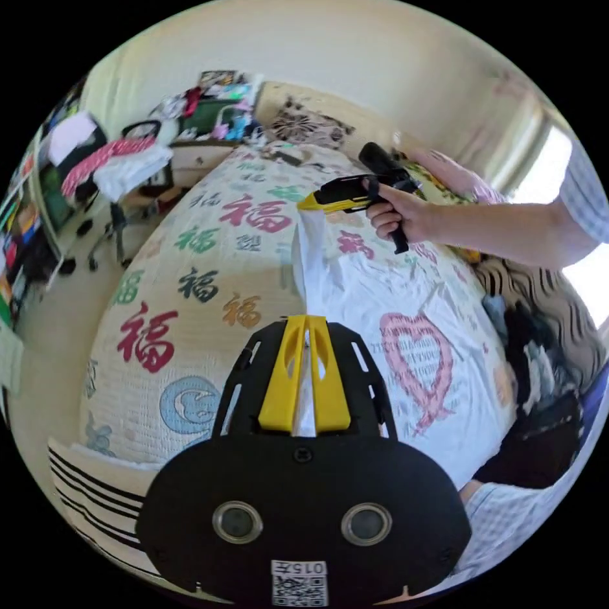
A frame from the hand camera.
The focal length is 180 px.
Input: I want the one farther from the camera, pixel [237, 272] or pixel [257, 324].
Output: pixel [237, 272]
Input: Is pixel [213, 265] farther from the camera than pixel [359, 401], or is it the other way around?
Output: pixel [213, 265]
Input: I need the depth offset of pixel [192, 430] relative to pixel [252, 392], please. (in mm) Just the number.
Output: 132
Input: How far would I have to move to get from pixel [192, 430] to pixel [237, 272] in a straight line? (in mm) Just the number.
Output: 313
